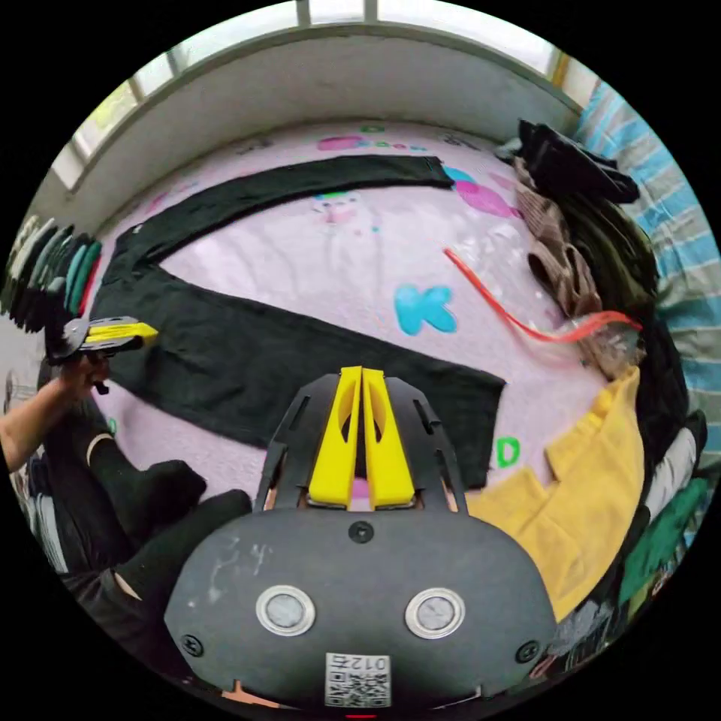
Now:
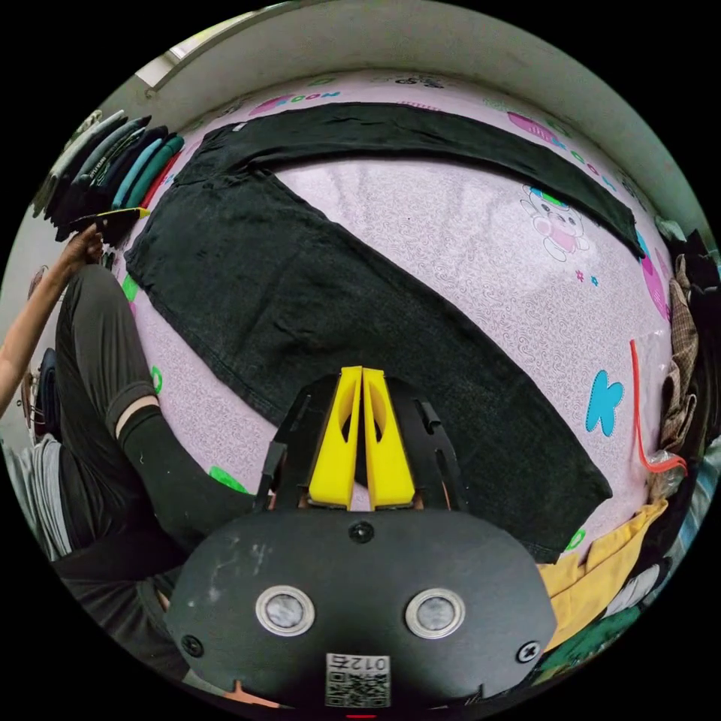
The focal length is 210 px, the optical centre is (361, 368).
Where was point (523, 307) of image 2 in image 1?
[300, 281]
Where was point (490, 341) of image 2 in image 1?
[272, 312]
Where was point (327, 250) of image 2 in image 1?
[185, 302]
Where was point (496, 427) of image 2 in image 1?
[293, 365]
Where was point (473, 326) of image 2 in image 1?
[260, 308]
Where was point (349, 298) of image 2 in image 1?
[196, 324]
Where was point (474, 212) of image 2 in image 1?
[267, 240]
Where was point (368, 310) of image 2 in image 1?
[205, 326]
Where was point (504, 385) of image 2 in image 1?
[289, 335]
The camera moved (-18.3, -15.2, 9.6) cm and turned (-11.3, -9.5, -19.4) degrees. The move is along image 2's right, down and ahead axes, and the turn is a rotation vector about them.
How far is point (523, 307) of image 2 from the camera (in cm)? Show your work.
Match in image 1: (300, 281)
Lens distortion: too large to triangulate
Depth ≈ 20.6 cm
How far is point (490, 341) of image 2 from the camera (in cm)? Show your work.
Match in image 1: (272, 312)
Lens distortion: too large to triangulate
Depth ≈ 20.3 cm
